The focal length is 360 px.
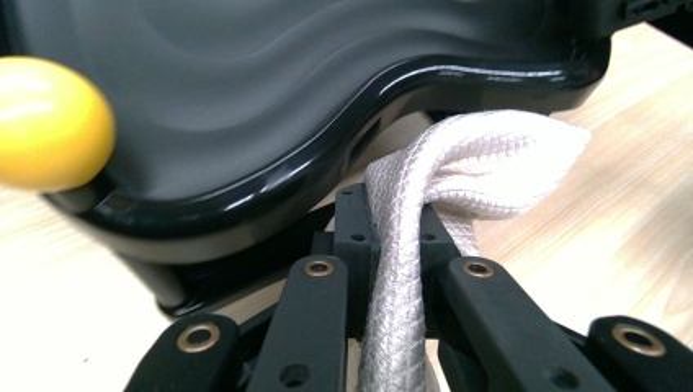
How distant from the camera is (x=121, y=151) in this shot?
11.7 cm

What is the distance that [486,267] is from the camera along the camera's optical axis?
7.0 cm

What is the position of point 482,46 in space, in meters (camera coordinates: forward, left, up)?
(0.168, -0.065, 0.071)

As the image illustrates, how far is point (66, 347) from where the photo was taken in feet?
0.584

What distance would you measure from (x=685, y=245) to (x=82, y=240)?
1.326ft

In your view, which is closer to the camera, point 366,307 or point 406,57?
point 366,307

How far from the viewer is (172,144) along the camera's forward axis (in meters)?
0.125

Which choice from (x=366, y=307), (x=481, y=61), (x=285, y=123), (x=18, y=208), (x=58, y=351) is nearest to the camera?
(x=366, y=307)

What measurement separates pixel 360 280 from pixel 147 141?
0.306 feet

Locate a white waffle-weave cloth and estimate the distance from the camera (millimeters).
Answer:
(458,172), 101 millimeters

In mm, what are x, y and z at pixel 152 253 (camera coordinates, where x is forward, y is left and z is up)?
(112, 61, -18)

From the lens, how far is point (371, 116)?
0.449 feet

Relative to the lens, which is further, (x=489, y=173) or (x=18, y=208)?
(x=18, y=208)

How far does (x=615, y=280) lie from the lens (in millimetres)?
232

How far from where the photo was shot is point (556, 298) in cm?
22.1

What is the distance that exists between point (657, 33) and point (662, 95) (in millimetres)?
130

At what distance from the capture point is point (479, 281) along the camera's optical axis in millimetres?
65

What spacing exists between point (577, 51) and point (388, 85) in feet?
0.356
